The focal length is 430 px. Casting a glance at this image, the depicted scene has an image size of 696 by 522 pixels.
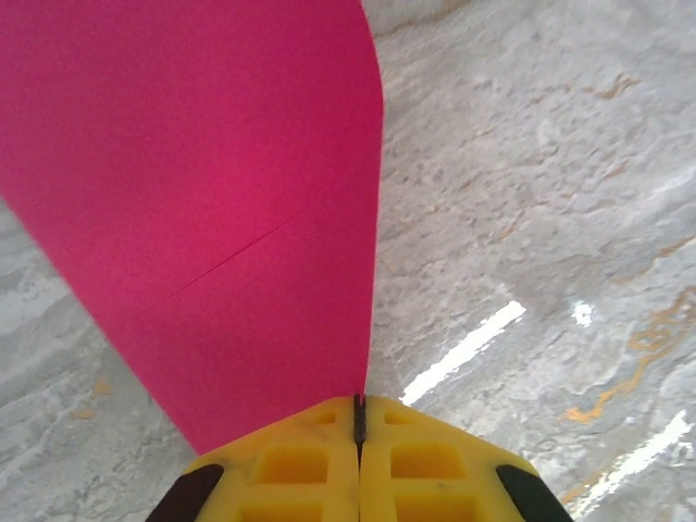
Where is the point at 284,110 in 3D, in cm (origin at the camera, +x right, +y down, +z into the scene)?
(-1.6, -3.5, 9.9)

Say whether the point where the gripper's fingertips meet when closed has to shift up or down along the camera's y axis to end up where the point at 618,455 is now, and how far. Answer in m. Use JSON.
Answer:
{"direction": "down", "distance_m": 0.020}

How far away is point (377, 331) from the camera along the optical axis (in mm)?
109

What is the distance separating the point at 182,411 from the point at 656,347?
0.13m

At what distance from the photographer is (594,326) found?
11.7 centimetres

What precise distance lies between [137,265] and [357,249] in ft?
0.17

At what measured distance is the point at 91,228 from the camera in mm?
96

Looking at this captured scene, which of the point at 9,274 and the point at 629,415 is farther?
the point at 629,415

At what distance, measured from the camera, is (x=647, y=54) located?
114 millimetres

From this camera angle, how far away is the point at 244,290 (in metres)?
0.10

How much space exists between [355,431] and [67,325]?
0.07 meters

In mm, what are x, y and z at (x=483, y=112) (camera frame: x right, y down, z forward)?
(33, -38, 109)

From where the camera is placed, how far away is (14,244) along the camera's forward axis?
0.10m

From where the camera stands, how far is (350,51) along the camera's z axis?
10.3 cm

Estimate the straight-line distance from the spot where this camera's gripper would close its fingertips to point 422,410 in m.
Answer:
0.03

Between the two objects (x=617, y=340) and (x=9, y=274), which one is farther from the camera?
(x=617, y=340)

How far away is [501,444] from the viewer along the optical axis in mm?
116

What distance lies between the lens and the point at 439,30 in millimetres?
107

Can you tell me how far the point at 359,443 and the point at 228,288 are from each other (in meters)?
0.05

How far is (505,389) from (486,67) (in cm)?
8.5

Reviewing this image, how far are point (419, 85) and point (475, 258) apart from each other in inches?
1.82

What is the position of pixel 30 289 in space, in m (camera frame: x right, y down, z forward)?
(-0.075, 0.007, 0.098)

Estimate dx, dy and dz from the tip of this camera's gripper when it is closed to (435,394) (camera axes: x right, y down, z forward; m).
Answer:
(0.020, 0.000, 0.019)

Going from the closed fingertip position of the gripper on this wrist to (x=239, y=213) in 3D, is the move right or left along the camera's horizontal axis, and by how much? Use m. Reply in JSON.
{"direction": "left", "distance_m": 0.028}
